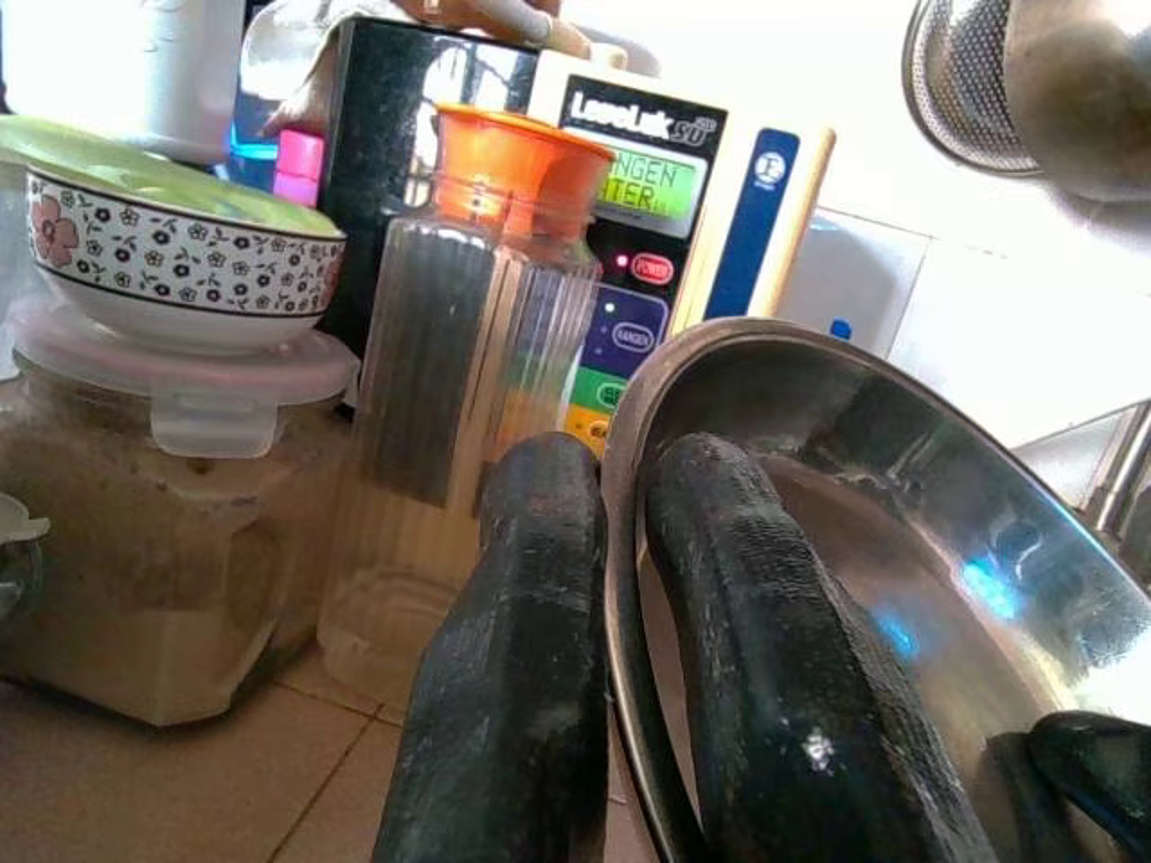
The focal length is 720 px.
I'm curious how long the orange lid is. 59 mm
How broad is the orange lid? 36 mm
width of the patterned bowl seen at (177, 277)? 45 mm
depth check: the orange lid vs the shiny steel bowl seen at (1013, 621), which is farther the orange lid
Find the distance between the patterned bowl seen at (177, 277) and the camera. 226 mm
